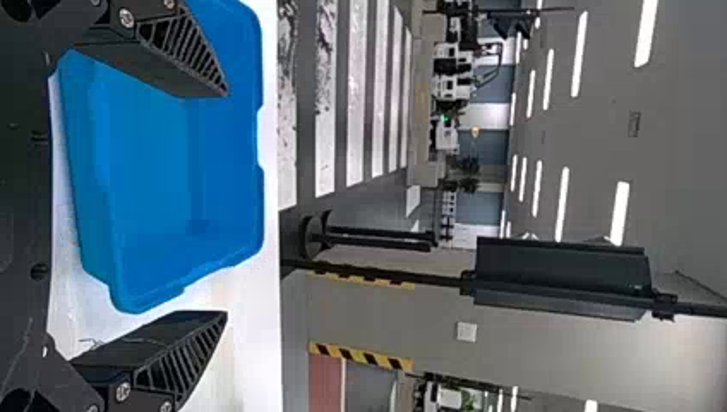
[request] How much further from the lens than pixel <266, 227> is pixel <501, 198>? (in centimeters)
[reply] 1157
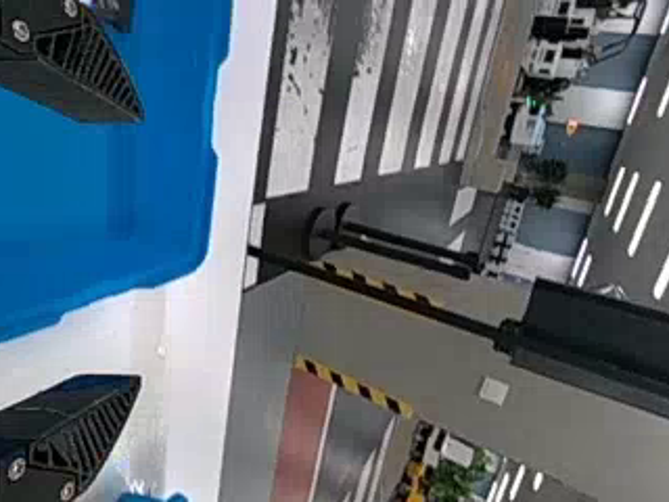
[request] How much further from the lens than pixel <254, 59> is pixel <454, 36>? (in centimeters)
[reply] 361
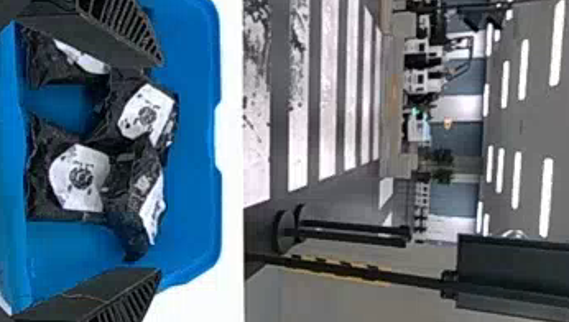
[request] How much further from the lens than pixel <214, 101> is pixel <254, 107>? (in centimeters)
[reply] 178
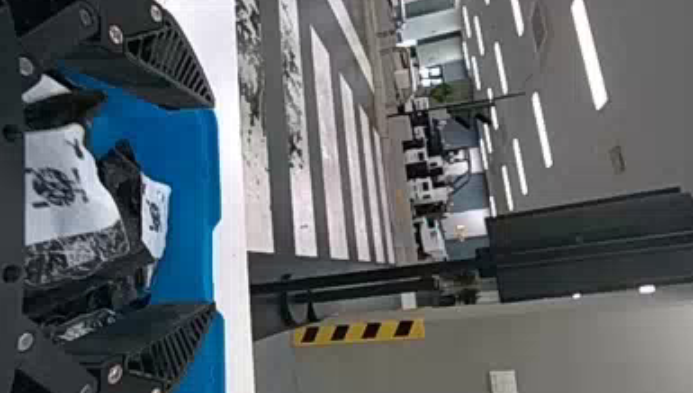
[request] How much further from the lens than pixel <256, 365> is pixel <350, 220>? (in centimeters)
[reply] 219
